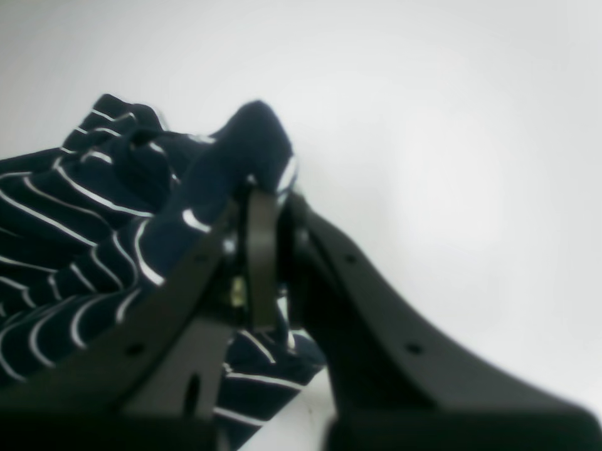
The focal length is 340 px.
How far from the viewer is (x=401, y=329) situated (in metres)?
0.06

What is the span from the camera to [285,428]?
0.626ft

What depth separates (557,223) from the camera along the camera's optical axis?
213 millimetres

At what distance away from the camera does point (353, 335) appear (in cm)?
7.0

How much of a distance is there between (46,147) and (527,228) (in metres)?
0.45

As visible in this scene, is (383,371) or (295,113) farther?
(295,113)

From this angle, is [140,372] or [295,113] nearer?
[140,372]

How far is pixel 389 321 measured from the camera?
0.07 meters

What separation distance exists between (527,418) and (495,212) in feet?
0.68

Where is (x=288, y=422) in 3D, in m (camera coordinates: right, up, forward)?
(-0.008, -0.110, 0.190)

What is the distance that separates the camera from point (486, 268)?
0.21 m

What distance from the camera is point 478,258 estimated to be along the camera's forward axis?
213mm

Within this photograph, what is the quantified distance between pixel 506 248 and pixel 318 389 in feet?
0.45

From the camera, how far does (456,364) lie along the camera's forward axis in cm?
5.6

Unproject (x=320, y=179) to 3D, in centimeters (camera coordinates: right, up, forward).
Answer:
(1.4, 3.4, 25.6)

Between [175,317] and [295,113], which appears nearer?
[175,317]

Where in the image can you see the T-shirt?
(20,251)

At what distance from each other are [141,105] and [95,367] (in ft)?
1.14
